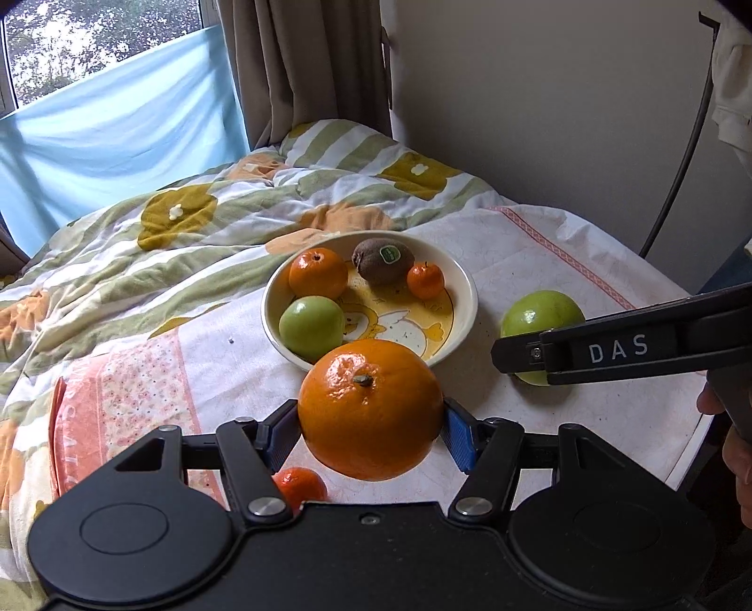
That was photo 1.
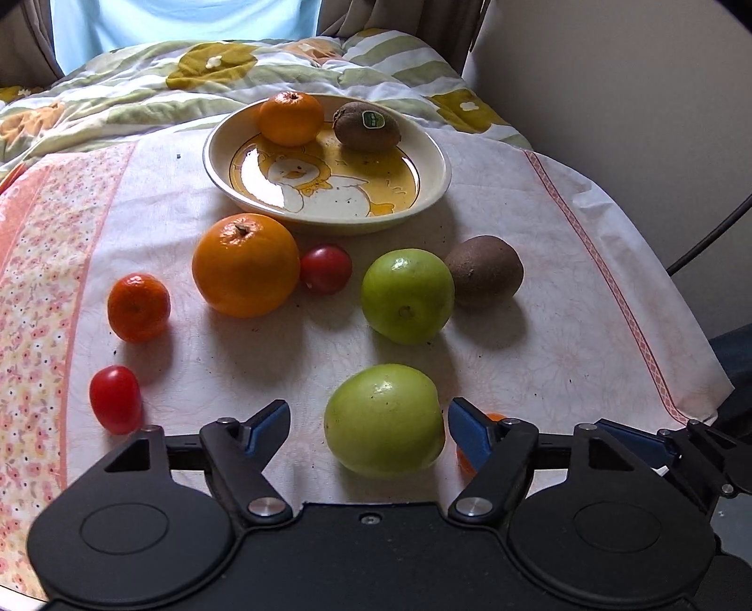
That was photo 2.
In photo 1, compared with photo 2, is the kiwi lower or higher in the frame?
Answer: Lower.
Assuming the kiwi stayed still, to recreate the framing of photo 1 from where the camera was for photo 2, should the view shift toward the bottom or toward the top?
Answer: Toward the top.
